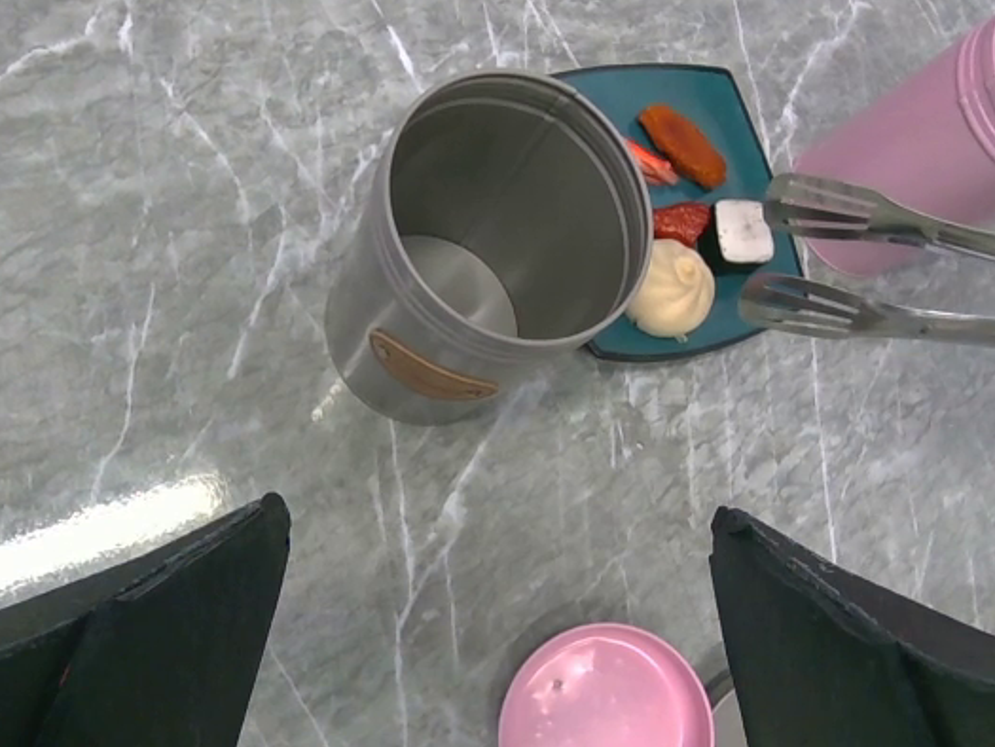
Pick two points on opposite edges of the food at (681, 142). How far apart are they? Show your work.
Actual size ~ 6.5 cm
Endpoints: (651, 106), (717, 184)
Size in pixels = sqrt((717 - 651)**2 + (184 - 106)**2) = 102 px
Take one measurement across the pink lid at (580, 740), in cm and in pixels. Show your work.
Actual size ~ 11.1 cm
Endpoints: (499, 740), (713, 740)
Size in pixels = 713 - 499 = 214 px
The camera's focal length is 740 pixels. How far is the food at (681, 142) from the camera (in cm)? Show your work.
Distance from the camera = focal length * actual size / size in pixels = 740 * 6.5 / 102 = 47.2 cm
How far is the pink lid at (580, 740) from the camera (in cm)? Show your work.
Distance from the camera = focal length * actual size / size in pixels = 740 * 11.1 / 214 = 38.4 cm
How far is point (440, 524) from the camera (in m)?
0.392
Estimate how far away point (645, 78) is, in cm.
47.9
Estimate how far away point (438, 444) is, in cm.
39.9
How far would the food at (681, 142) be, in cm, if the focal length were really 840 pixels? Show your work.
Distance from the camera = focal length * actual size / size in pixels = 840 * 6.5 / 102 = 53.5 cm
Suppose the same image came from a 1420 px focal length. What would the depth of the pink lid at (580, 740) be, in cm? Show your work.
Distance from the camera = focal length * actual size / size in pixels = 1420 * 11.1 / 214 = 73.7 cm
